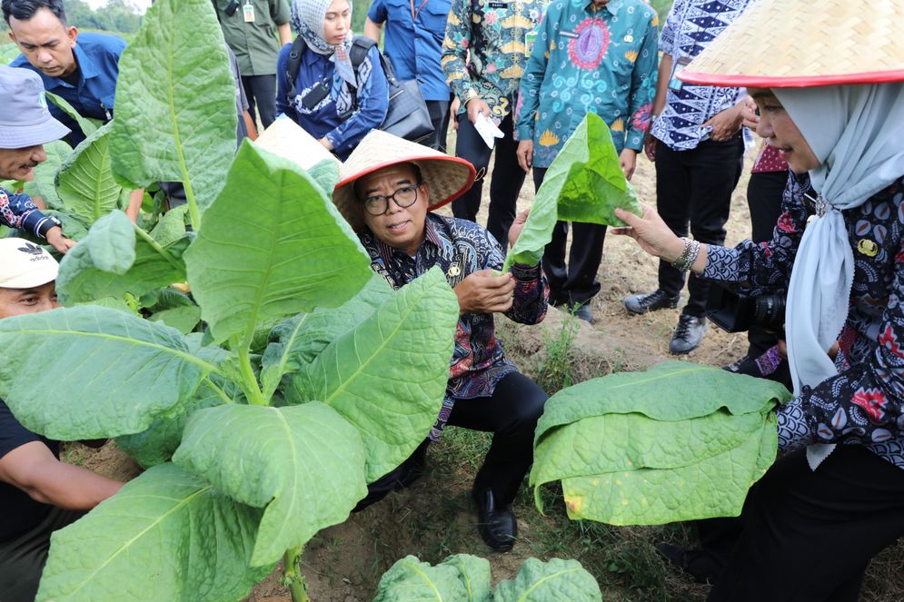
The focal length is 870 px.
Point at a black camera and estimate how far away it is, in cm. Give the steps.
Location: (746, 310)
Endpoints: (706, 306), (784, 314)
Span in pixels = sqrt((784 - 706)^2 + (314 - 306)^2) = 78 px
True span: about 18.5 cm
Distance from the camera = focal length * true span / span in pixels = 870 * 18.5 / 78 = 206.3 cm
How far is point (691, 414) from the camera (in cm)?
155.2
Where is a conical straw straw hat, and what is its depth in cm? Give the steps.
Location: (392, 153)
Endpoints: (340, 173), (472, 168)
Span in pixels = sqrt((472 - 340)^2 + (173 - 168)^2) = 132 px
True span: about 32.2 cm
Distance from the camera = focal length * true span / span in pixels = 870 * 32.2 / 132 = 212.2 cm
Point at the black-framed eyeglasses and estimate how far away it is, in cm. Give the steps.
Location: (396, 197)
Endpoints: (364, 209), (420, 185)
Span in pixels = sqrt((420 - 364)^2 + (209 - 185)^2) = 61 px
True span: about 14.7 cm
Distance from the camera = focal length * true span / span in pixels = 870 * 14.7 / 61 = 209.7 cm
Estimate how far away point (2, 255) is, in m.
1.990
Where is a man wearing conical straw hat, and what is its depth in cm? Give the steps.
Location: (468, 265)
Endpoints: (395, 138), (511, 545)
Span in pixels = sqrt((511 - 395)^2 + (545 - 138)^2) = 423 px
True span: about 108.2 cm
Distance from the camera = focal length * true span / span in pixels = 870 * 108.2 / 423 = 222.5 cm
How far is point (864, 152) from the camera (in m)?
1.594
